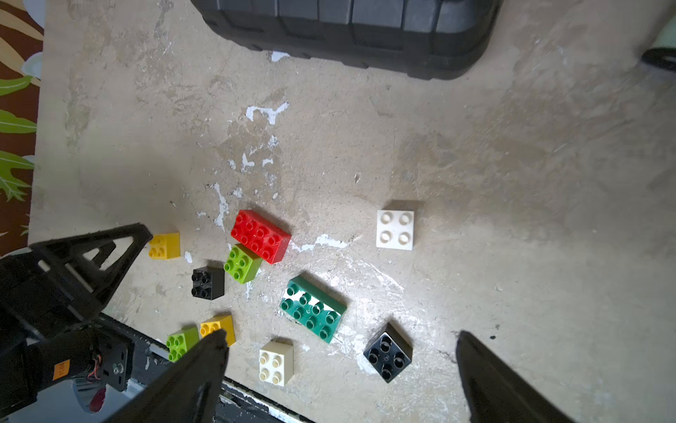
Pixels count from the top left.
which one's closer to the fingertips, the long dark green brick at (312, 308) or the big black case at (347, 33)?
long dark green brick
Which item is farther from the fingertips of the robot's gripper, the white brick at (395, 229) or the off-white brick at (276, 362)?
off-white brick
